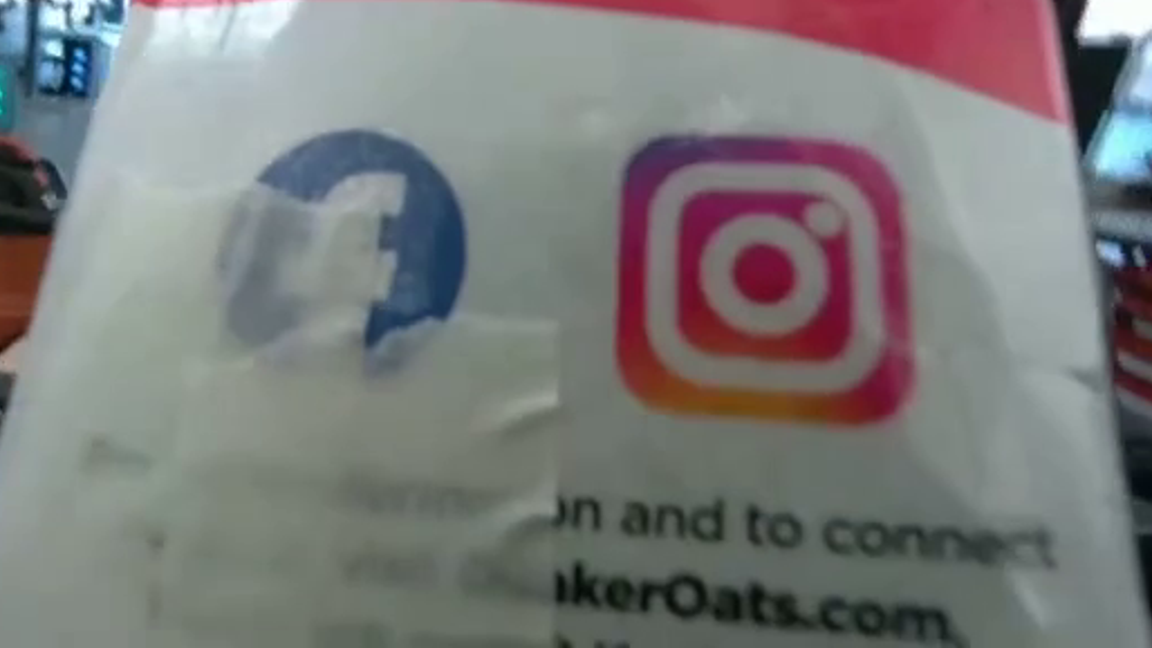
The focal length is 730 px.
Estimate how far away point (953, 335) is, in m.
0.053
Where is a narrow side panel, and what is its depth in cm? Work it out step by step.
Position in the image: (581, 292)
Endpoints: (57, 244), (1090, 244)
Size in pixels = 1090 - 57 = 1033 px
Actual size ~ 8.1 cm
Depth = focal length * actual size / size in pixels = 730 * 8.1 / 1033 = 5.7 cm
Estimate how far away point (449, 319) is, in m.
0.053
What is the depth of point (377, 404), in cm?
5.2
